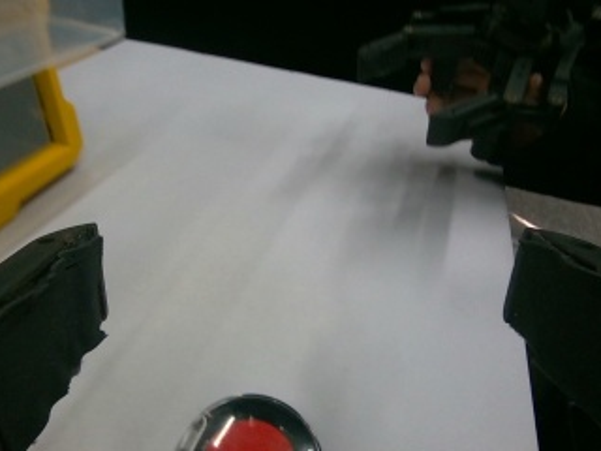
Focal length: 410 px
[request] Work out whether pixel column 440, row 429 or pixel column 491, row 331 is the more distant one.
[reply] pixel column 491, row 331
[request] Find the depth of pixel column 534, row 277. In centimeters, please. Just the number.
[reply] 8.7
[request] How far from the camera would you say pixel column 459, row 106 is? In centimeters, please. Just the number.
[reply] 23.6
